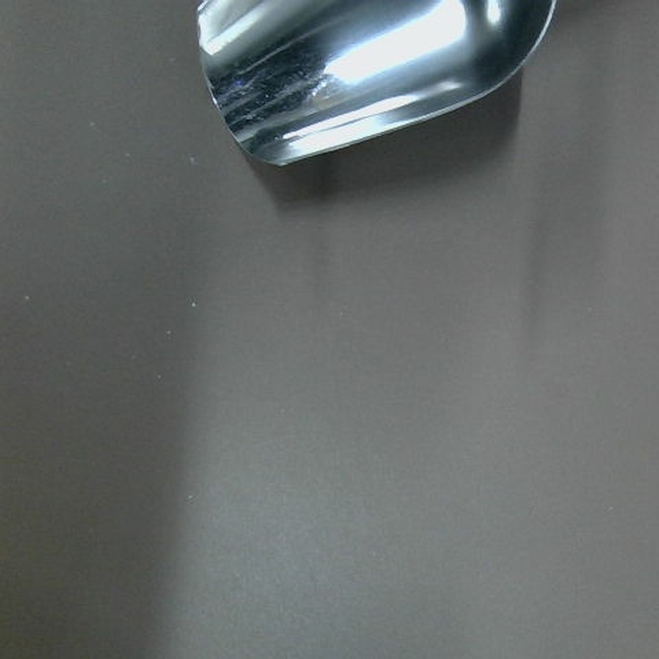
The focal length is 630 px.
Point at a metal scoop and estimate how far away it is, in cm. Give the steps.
Position in the image: (308, 76)
Edge pixels: (209, 82), (503, 82)
Apparent size = 503 - 209 = 294 px
Physical size ≈ 12.3 cm
Distance = focal length * physical size / apparent size = 630 * 12.3 / 294 = 26.4 cm
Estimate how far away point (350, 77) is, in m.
0.26
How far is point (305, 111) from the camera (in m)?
0.27
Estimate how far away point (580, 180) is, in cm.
29.6
